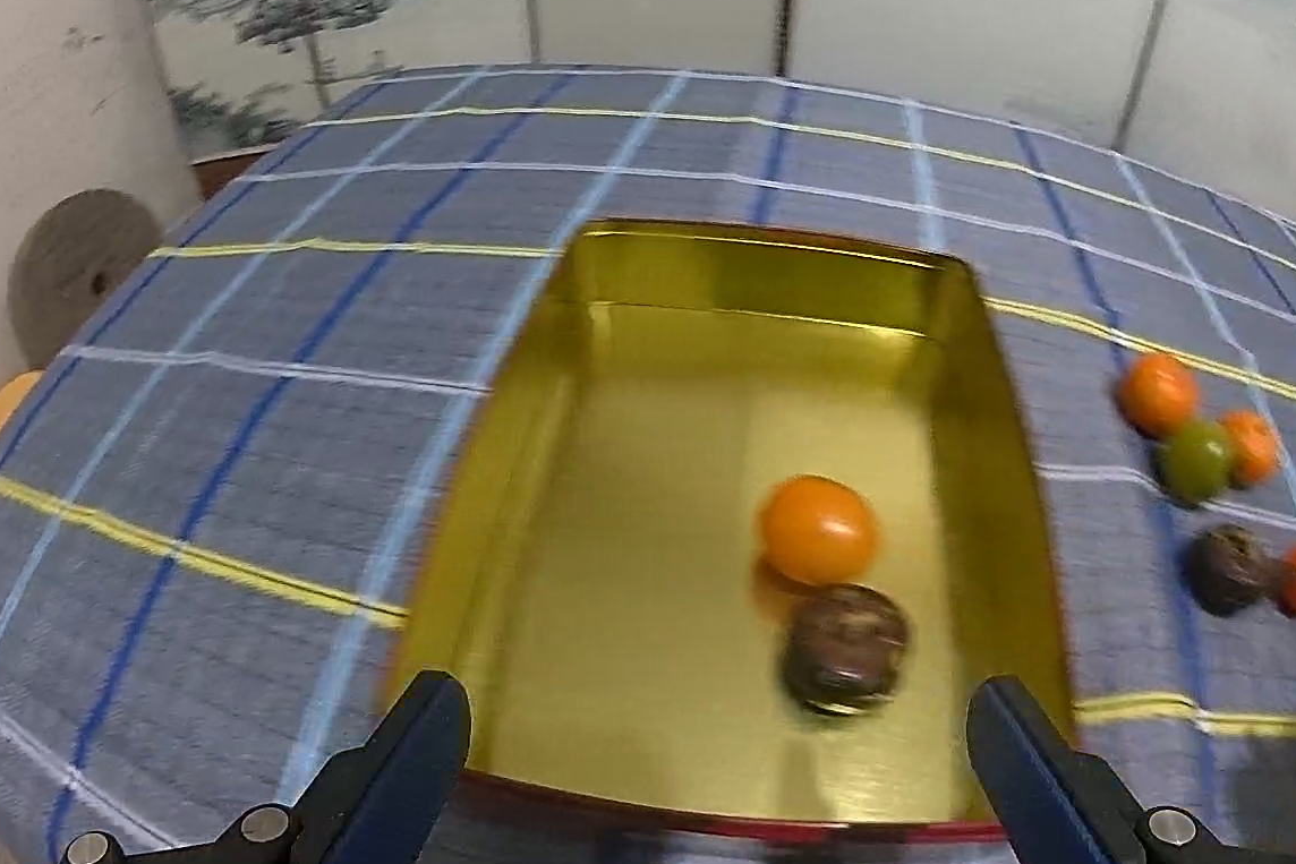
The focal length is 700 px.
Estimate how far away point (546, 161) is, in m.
0.433
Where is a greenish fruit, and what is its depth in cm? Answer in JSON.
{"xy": [1194, 459], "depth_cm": 24.5}
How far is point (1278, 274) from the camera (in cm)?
42.3
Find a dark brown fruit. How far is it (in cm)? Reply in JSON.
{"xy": [847, 632], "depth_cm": 19.4}
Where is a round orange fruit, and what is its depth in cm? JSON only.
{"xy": [1156, 392], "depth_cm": 27.0}
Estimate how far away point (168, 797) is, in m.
0.165
